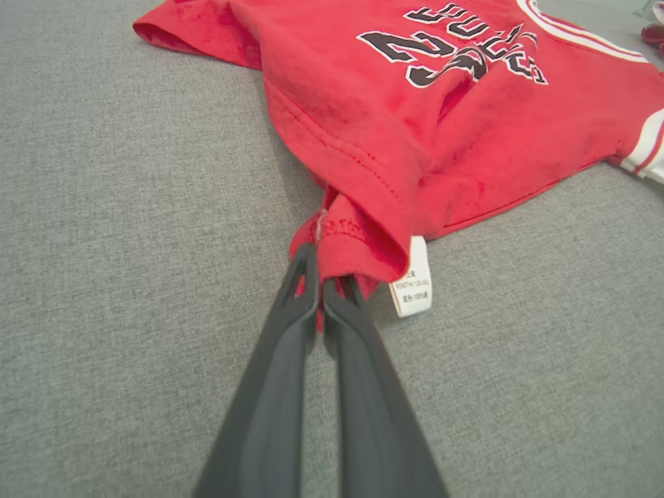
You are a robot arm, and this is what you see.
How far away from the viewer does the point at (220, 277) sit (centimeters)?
13.6 centimeters.
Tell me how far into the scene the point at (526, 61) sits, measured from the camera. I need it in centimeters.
24.1 centimeters.
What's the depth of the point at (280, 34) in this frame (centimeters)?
18.5 centimeters.
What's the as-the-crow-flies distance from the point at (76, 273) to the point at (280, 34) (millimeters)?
163 millimeters.
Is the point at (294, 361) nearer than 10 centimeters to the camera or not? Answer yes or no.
Yes.
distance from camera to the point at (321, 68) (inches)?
6.4 inches.
